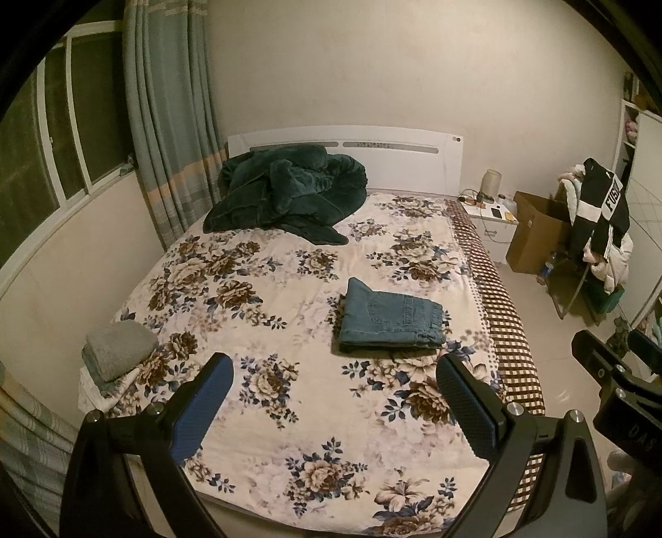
Report the depth value at the nightstand located at (492,219). In cm, please. Just the number.

146.3

What's the straight distance from the dark green blanket located at (286,190) over to the white headboard located at (351,143), in cm? Just the number.

69.7

Which has the larger distance to the camera, the white headboard located at (351,143) or the floral bedspread located at (269,290)?

white headboard

Could you tell me how far apart the nightstand located at (492,219) and the blue denim pants located at (390,318) really are, in cm? Just the number.

129.9

